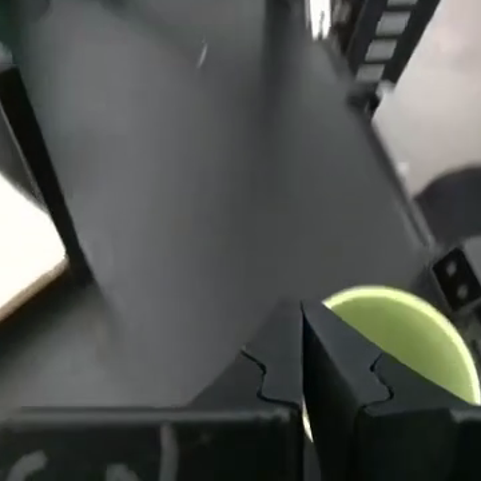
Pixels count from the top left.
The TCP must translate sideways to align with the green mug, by 2.1 inches right.
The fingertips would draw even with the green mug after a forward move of 3.7 inches.
